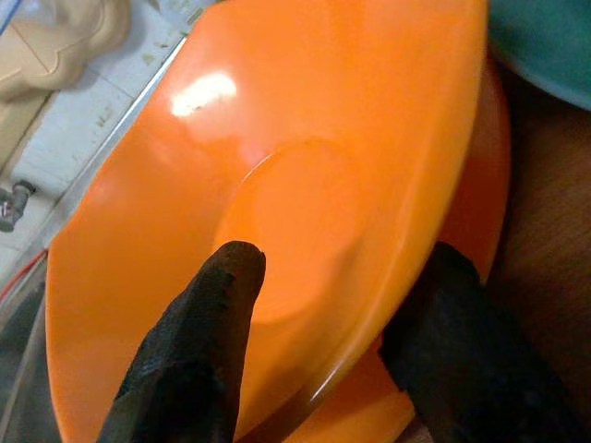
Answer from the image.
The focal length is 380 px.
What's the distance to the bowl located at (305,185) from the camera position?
18.1cm
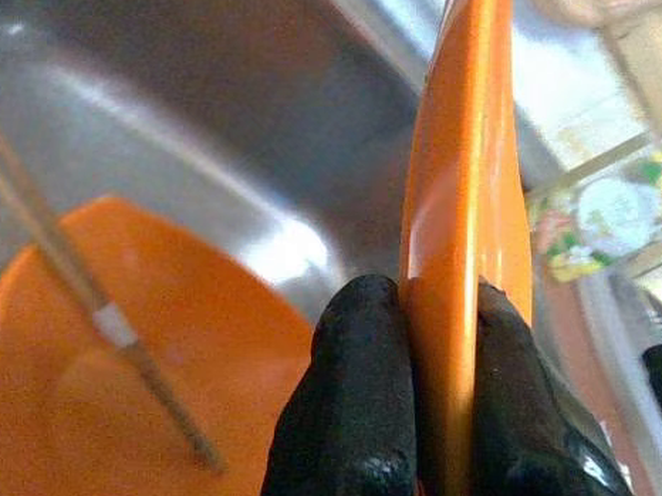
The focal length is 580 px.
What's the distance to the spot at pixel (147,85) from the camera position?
35.4cm
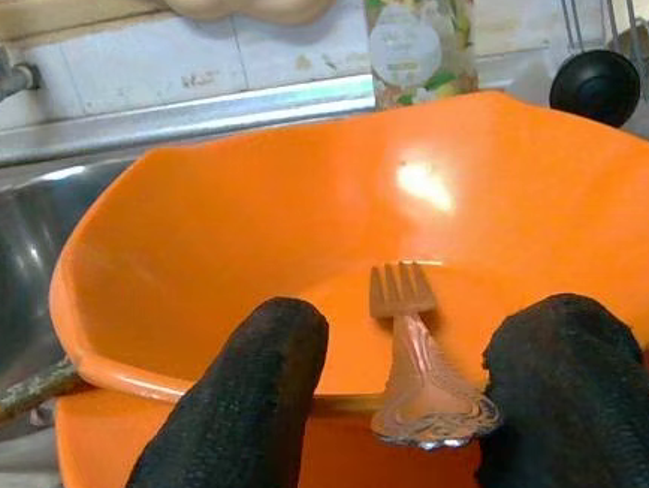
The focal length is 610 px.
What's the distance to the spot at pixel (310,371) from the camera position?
8.7cm
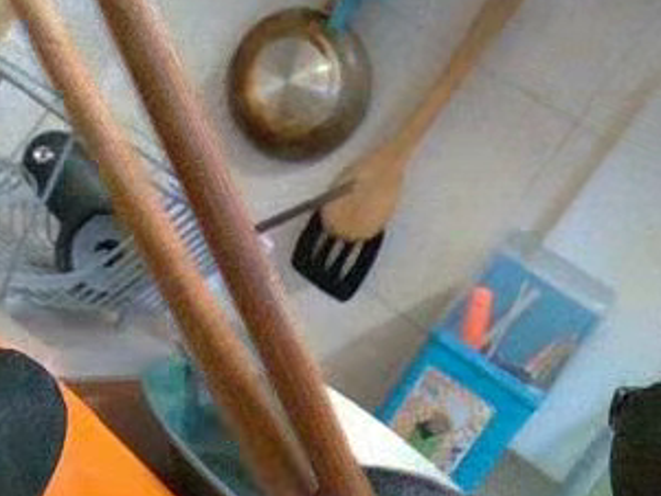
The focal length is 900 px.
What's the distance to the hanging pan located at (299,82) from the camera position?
87.2cm
